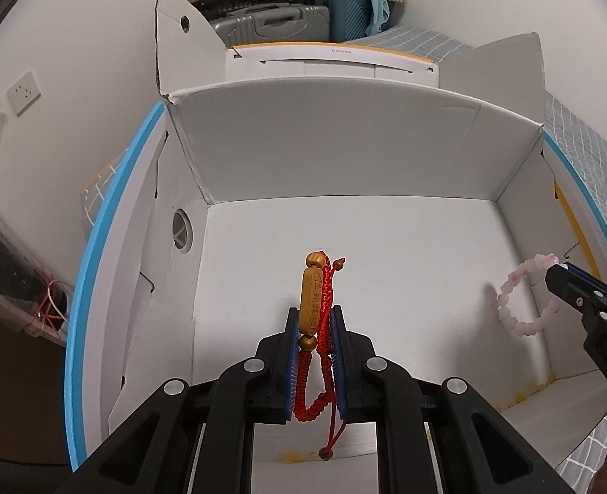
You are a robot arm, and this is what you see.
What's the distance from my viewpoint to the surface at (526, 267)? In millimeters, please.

about 149 mm

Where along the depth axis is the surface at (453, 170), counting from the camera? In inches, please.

about 8.3 in

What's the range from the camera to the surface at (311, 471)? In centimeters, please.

about 12.8 cm

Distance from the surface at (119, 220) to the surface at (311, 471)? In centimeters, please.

about 19.1 cm

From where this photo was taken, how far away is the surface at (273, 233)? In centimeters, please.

about 22.0 cm

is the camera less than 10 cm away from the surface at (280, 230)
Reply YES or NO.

NO

